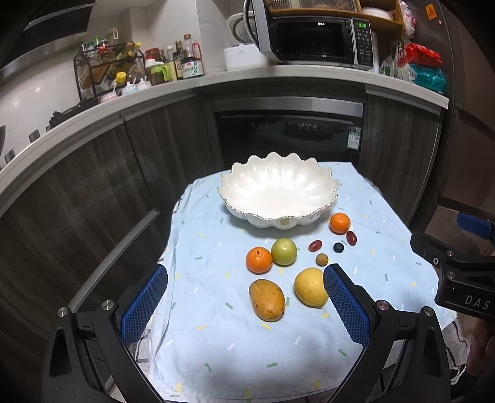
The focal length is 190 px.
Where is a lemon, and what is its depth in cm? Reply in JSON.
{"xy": [308, 283], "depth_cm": 24.5}
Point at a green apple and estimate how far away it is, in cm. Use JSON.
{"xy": [284, 249], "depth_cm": 31.3}
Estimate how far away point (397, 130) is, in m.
0.46
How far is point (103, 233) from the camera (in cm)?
42.8
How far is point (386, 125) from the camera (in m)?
0.47
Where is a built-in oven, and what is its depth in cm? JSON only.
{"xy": [324, 129], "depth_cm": 59.3}
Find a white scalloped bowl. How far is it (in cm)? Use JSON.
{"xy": [275, 191], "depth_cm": 50.6}
